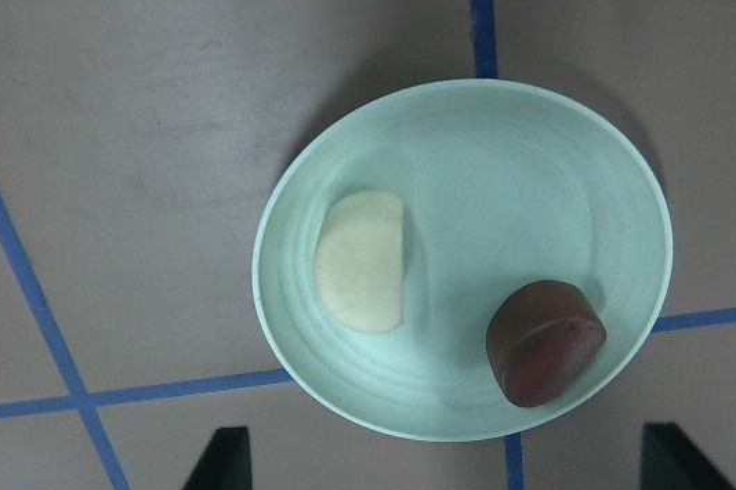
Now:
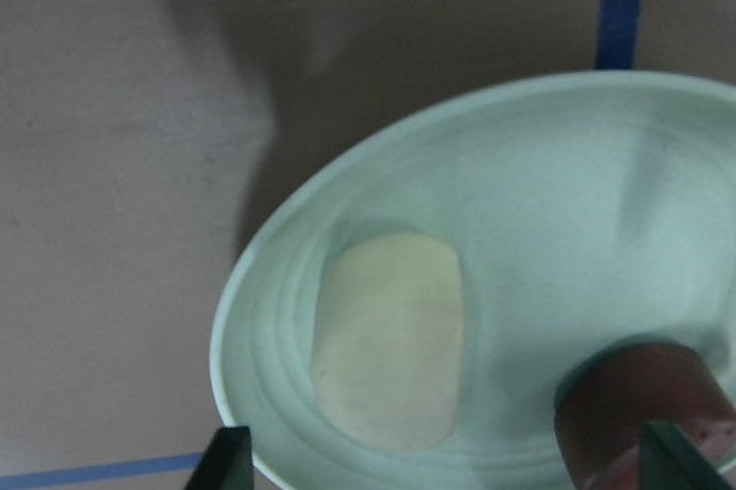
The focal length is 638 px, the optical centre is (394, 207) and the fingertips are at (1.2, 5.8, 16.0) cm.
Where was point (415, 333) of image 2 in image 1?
[373, 238]
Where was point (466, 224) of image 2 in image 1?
[410, 188]
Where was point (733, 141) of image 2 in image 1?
[563, 130]
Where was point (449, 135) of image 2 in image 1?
[394, 128]
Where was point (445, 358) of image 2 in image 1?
[392, 256]
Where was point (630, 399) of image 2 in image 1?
[527, 309]
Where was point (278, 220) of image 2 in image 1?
[293, 168]
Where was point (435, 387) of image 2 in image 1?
[387, 276]
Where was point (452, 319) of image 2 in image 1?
[394, 228]
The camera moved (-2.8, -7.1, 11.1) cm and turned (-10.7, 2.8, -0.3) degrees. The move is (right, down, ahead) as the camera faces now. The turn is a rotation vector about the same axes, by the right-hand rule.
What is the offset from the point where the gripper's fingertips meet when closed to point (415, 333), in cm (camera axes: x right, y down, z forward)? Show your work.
Same point in image 1: (373, 238)
Lens distortion: small
Without the rotation = (373, 238) rotated by (10.7, -2.8, 0.3) degrees = (341, 118)
Parallax in y = 118 - 333 = -215 px
Pixels from centre = 118 - 207 = -89 px
Depth = (focal length · move down - pixels from centre · move ahead) / parallax = (638 · (-7.1) - (-89) · 11.1) / (-215) = (-4529.8 - (-987.9)) / (-215) = -3541.9 / (-215) = 16.5 cm
Right of the camera = (x - centre x) · depth / focal length = (415 - 394) · 16.5 / 638 = 0.5 cm
Down from the camera = (y - centre y) · depth / focal length = (333 - 207) · 16.5 / 638 = 3.3 cm
Offset = (right, down, depth) - fingertips = (0.5, 3.3, 16.5) - (1.2, 5.8, 16.0) = (-0.7, -2.5, 0.5) cm
Is that point where the fingertips would close? no
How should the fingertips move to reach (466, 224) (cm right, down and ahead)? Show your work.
Same point in image 1: (410, 188)
Lens distortion: small
Without the rotation = (410, 188) rotated by (10.7, -2.8, 0.3) degrees = (379, 67)
Parallax in y = 67 - 224 = -157 px
Pixels from centre = 67 - 207 = -140 px
Depth = (focal length · move down - pixels from centre · move ahead) / parallax = (638 · (-7.1) - (-140) · 11.1) / (-157) = (-4529.8 - (-1554)) / (-157) = -2975.8 / (-157) = 19.0 cm
Right of the camera = (x - centre x) · depth / focal length = (466 - 394) · 19.0 / 638 = 2.1 cm
Down from the camera = (y - centre y) · depth / focal length = (224 - 207) · 19.0 / 638 = 0.5 cm
Offset = (right, down, depth) - fingertips = (2.1, 0.5, 19.0) - (1.2, 5.8, 16.0) = (0.9, -5.3, 3.0) cm
Is that point where the fingertips would close? no
